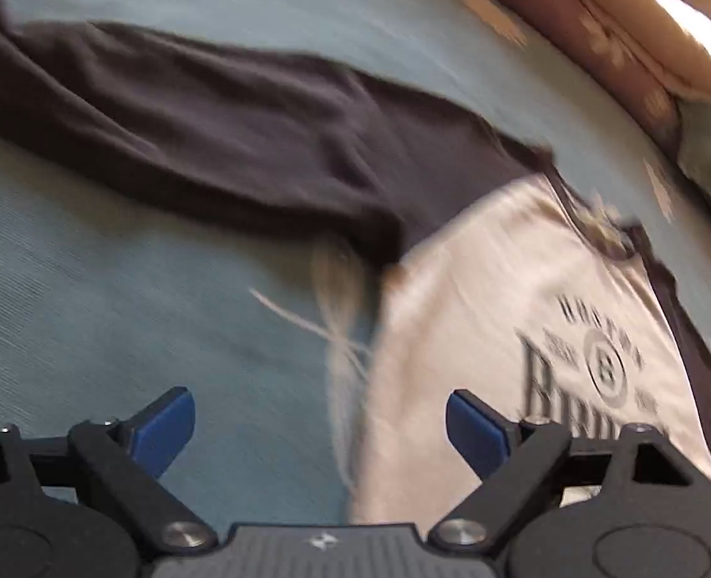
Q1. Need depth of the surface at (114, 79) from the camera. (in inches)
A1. 8.6

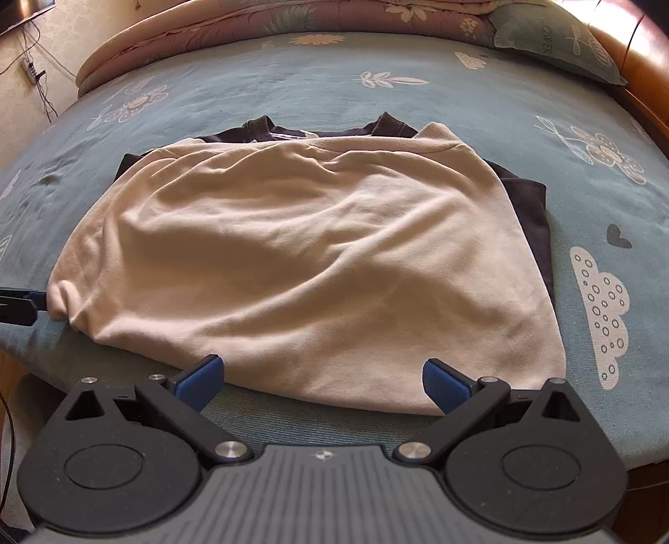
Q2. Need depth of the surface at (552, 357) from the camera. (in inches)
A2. 6.0

